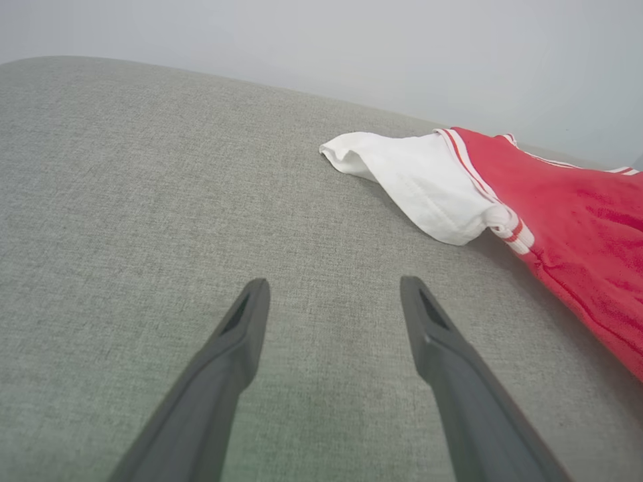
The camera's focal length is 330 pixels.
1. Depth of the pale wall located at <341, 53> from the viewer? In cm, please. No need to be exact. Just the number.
47
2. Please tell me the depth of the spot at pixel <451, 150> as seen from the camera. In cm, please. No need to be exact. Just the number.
25
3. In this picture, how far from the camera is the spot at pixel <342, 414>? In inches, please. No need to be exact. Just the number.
6
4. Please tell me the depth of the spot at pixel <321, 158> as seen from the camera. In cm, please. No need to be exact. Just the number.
25
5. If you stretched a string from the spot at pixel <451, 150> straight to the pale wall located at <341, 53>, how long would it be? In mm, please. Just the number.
314
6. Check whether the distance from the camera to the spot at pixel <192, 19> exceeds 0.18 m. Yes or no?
Yes.
